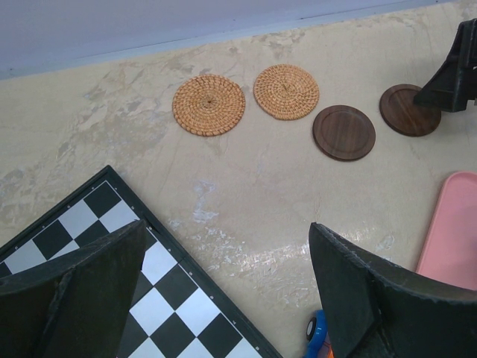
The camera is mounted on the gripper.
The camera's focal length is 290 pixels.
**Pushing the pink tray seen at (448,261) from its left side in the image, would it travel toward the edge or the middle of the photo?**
the edge

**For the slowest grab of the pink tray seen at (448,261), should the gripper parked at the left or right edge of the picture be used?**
left

